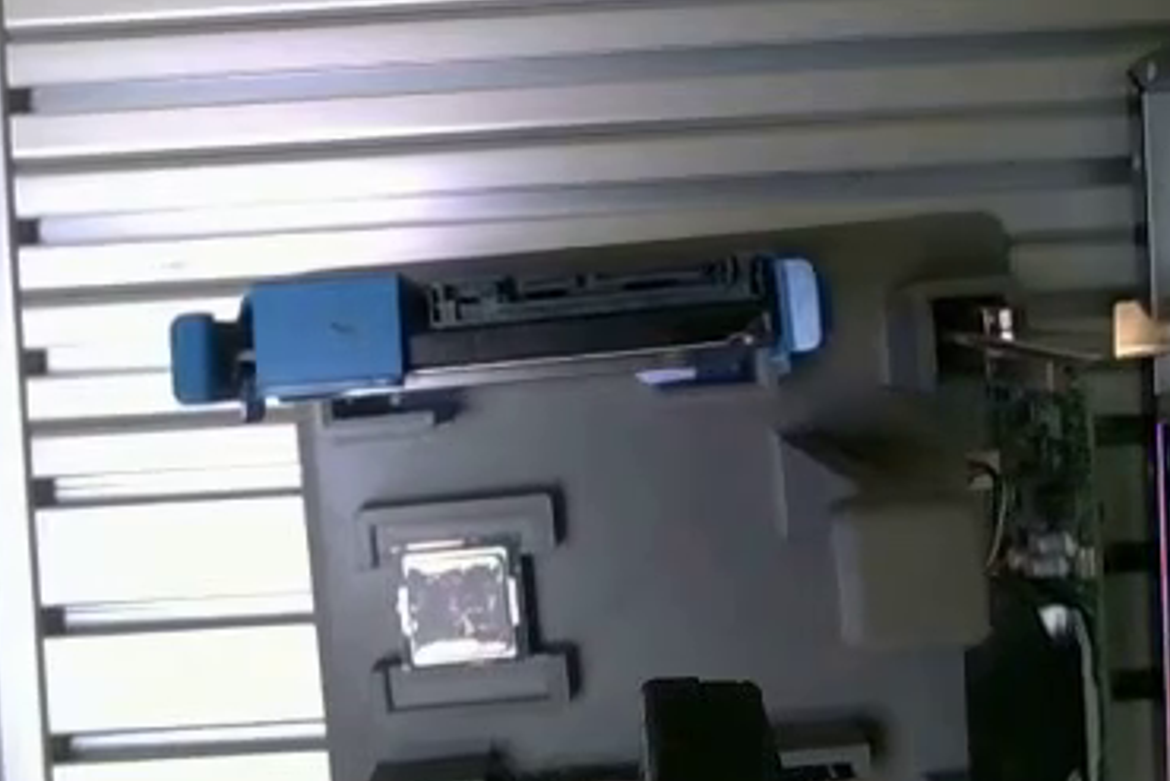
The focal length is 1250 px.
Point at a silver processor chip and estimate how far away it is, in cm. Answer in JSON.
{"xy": [460, 589], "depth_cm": 36.2}
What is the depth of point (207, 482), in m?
0.38
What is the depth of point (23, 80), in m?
0.38
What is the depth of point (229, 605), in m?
0.38
